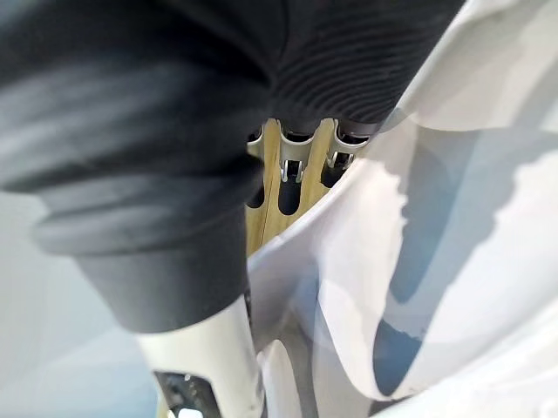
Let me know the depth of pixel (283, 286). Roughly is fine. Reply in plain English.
That's 16 centimetres.

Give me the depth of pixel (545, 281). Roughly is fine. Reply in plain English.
Around 14 centimetres.

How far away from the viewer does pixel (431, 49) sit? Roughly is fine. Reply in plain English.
It's 7 centimetres away.

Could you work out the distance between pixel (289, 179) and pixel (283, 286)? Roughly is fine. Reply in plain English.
My estimate is 7 centimetres.

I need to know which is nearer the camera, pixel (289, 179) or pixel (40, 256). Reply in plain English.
Pixel (289, 179), by the look of it.

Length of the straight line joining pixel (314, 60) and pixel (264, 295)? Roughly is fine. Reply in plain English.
That's roughly 12 centimetres.

